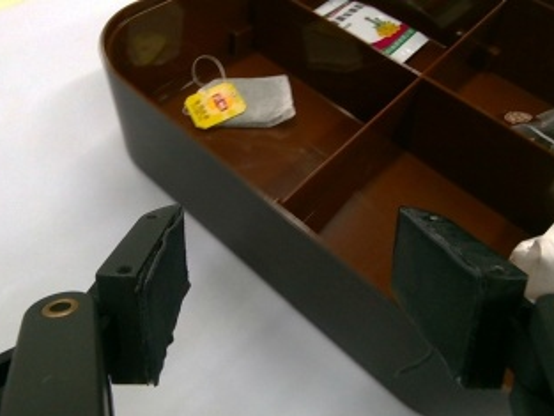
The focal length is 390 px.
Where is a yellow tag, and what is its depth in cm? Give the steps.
Position in the image: (216, 103)
Edges: (192, 115), (238, 92)
Span in pixels = √((238 - 192)² + (115 - 92)²) = 51 px
Physical span ≈ 3.2 cm
Depth = focal length × physical span / span in pixels = 390 × 3.2 / 51 = 24.5 cm
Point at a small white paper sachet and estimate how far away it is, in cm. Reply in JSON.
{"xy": [547, 255], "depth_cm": 16.1}
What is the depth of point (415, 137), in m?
0.226
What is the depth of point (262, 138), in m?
0.230
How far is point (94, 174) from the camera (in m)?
0.208
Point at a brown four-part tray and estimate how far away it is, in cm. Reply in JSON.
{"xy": [399, 138], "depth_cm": 23.5}
